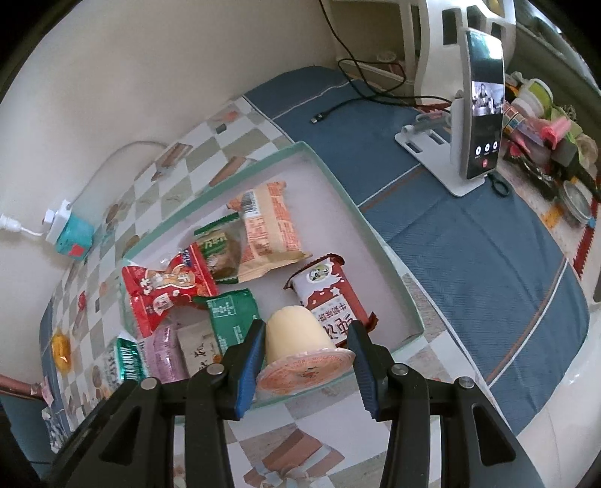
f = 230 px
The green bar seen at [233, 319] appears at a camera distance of 17.3 cm.
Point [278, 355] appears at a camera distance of 9.0 cm.
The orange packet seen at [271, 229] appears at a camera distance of 19.3 cm.
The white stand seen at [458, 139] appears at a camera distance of 15.6 cm.
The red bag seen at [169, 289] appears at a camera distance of 16.7 cm.
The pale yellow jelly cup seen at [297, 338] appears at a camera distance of 9.6 cm.
